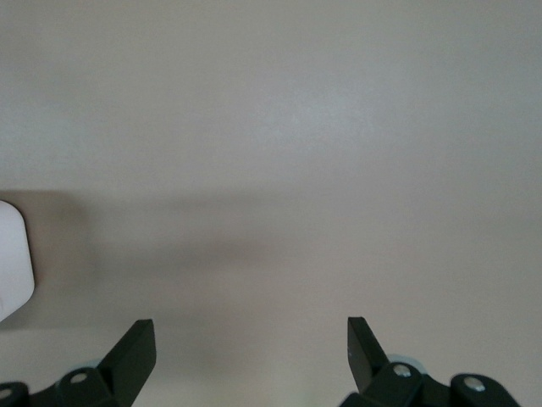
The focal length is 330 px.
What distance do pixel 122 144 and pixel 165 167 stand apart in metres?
0.08

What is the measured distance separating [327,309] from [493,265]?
31.5 centimetres

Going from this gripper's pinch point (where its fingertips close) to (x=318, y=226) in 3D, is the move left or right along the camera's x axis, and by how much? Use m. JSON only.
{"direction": "right", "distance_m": 0.090}

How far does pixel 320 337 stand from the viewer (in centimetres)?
61.8

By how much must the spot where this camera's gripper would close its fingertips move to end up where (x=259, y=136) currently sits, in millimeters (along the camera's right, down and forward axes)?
(-12, -176, 393)

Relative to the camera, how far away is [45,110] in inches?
21.50

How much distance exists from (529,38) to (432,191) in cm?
28.8

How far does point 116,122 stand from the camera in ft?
1.81

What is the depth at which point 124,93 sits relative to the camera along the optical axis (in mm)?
544

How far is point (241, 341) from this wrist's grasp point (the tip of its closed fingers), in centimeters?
49.8

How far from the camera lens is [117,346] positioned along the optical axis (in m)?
0.13

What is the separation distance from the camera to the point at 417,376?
0.331 ft

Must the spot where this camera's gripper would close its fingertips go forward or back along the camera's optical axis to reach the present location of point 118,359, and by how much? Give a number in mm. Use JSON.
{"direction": "back", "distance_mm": 47}

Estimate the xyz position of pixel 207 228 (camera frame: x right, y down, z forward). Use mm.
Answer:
(-117, 42, 583)

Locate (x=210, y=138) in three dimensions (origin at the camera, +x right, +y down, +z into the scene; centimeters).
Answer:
(-10.7, -11.2, 55.7)

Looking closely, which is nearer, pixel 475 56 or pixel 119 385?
pixel 119 385

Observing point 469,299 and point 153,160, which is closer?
point 153,160

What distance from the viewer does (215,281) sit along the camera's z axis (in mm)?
599

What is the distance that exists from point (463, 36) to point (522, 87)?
133mm

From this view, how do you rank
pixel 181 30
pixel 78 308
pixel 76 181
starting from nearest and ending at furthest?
pixel 181 30, pixel 76 181, pixel 78 308

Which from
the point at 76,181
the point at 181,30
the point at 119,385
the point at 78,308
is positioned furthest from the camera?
the point at 78,308

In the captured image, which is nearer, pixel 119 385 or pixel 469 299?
pixel 119 385

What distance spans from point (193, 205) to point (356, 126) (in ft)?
1.02

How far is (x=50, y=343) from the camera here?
0.61 meters

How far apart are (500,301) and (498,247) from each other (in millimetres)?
107

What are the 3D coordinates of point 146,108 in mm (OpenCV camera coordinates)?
(-213, -162, 548)

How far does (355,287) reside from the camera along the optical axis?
60.3 centimetres
